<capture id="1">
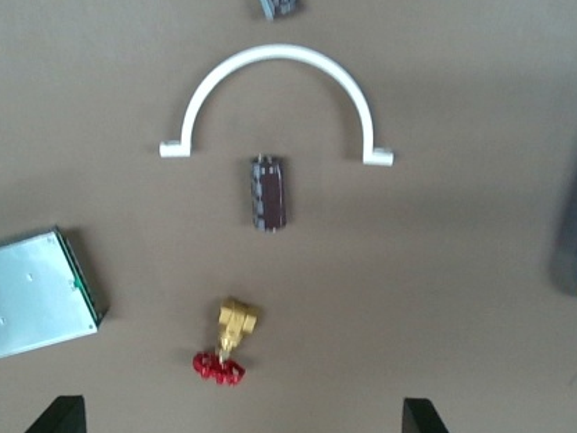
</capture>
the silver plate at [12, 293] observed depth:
46.7 centimeters.
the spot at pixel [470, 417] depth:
57.5 centimeters.
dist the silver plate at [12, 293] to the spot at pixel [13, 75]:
18.8 centimeters.
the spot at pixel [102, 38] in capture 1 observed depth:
44.1 centimeters.
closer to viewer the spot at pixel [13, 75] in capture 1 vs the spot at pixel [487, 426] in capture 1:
The spot at pixel [13, 75] in capture 1.
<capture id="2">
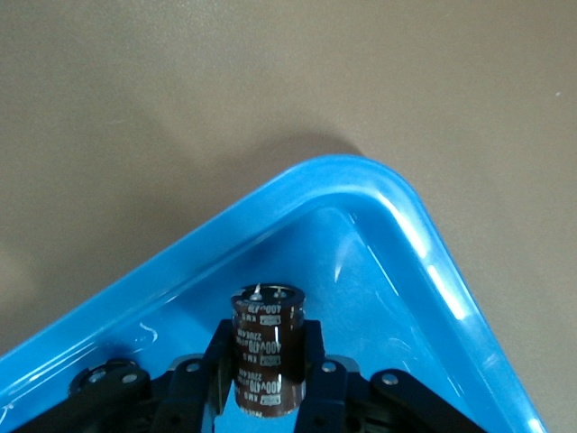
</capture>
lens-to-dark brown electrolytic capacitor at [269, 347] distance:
12.7 centimeters.
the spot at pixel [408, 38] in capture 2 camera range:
14.2 centimeters.
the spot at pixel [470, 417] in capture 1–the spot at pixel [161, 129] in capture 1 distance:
43.7 centimeters.
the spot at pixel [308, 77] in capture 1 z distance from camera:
45.9 centimeters.
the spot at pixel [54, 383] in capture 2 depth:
17.1 centimeters.
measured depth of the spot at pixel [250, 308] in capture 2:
12.6 centimeters.
